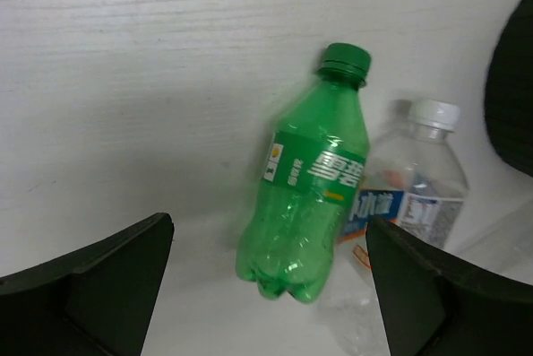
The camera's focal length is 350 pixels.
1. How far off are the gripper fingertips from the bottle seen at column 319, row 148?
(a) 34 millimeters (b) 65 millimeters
b
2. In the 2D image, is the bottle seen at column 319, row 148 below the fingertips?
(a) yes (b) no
b
